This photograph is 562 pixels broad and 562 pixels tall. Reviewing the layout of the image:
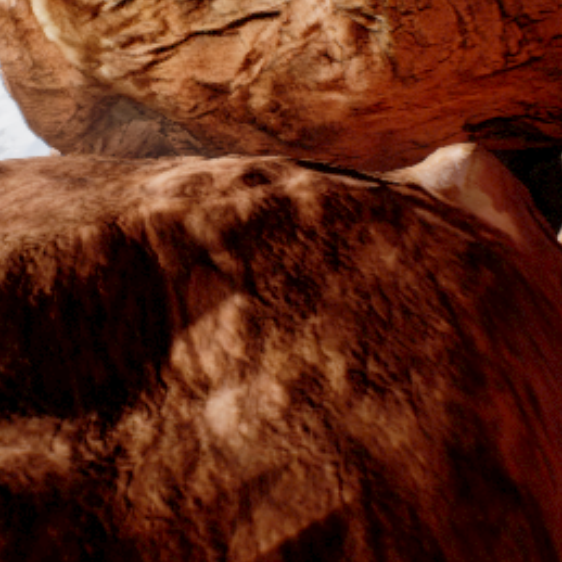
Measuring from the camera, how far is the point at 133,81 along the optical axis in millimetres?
24216

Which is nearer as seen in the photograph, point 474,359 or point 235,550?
point 235,550

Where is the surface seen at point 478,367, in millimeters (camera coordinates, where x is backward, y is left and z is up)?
(-5821, -1412, -586)

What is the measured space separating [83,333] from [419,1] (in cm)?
1951

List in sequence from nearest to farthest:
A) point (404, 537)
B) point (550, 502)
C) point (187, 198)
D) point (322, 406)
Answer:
point (404, 537) < point (322, 406) < point (550, 502) < point (187, 198)

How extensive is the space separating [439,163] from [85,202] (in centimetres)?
398

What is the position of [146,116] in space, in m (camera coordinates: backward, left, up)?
(-27.32, 5.49, 6.74)

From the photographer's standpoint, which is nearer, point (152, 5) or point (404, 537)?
point (404, 537)

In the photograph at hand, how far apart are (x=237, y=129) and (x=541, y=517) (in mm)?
20748

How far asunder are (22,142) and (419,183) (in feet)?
241

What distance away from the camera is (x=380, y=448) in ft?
16.6

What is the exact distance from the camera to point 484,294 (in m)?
6.46

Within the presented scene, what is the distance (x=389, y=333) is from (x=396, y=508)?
134 centimetres

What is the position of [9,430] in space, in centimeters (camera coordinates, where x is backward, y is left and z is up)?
(-463, 182, -99)

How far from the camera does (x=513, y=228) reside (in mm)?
7735

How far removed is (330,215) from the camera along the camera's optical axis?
642cm

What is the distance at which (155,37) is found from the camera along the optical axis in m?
23.2

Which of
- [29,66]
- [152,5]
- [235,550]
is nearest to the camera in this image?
[235,550]

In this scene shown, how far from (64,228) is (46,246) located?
356 millimetres

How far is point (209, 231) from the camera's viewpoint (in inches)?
233

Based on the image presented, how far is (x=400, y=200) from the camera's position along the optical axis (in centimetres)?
698

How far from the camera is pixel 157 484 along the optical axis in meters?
4.49

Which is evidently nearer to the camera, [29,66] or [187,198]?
[187,198]
